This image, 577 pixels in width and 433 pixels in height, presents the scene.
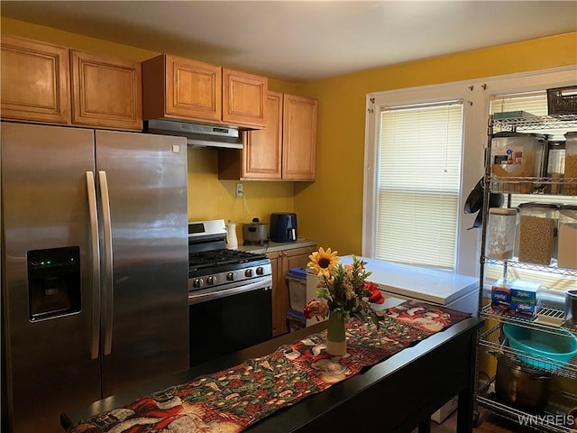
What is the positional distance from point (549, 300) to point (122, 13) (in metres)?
3.12

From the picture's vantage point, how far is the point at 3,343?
201 centimetres

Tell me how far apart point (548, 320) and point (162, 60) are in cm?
275

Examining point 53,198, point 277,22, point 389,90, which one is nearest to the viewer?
point 53,198

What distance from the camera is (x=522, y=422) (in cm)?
244

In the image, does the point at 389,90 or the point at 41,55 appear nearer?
the point at 41,55

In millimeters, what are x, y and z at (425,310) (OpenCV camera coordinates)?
(666, 456, 2045)

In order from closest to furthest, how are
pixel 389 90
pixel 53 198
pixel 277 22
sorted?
pixel 53 198, pixel 277 22, pixel 389 90

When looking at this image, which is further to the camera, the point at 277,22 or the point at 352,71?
the point at 352,71

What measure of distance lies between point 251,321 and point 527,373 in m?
1.78

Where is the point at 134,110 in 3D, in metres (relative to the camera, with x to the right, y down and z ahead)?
(-0.99, -0.68, 2.71)

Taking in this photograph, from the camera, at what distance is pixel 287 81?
161 inches

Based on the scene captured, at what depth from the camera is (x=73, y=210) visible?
6.94 ft

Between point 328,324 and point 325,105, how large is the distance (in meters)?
2.83

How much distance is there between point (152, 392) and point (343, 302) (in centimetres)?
67

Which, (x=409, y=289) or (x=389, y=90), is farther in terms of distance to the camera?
(x=389, y=90)

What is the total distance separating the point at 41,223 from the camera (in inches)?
79.7

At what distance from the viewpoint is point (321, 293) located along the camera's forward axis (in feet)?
4.79

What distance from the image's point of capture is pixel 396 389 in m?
1.45

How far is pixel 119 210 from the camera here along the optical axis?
228cm

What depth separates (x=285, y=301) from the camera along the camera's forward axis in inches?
146

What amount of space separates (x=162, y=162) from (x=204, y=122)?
59cm

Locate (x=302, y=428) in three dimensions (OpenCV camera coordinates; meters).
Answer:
(0.04, 0.55, 1.11)
